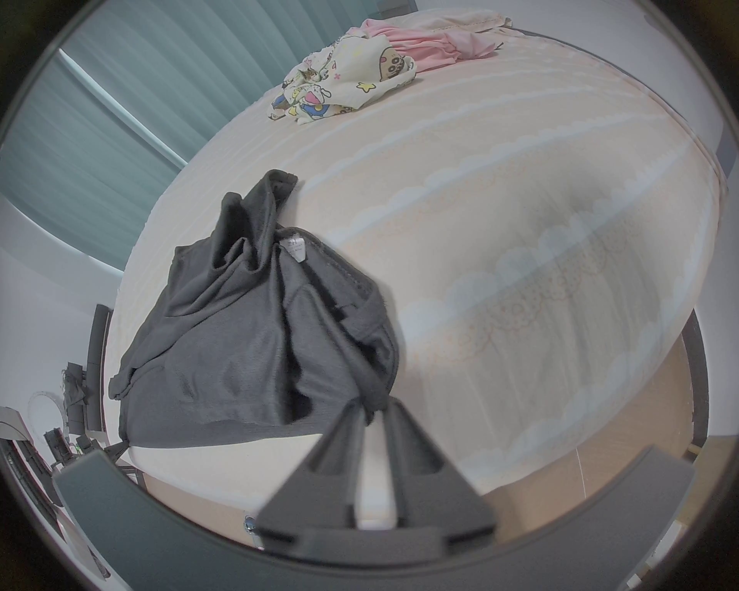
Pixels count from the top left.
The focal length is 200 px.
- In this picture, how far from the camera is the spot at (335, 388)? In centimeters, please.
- ~9.1 centimeters
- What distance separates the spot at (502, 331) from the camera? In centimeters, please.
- ~8.1 centimeters
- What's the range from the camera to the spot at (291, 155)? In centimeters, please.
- ~20.6 centimeters
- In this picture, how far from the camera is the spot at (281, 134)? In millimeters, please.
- ~254 millimeters
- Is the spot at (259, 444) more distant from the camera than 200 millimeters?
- no
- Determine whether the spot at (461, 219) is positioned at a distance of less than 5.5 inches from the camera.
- yes
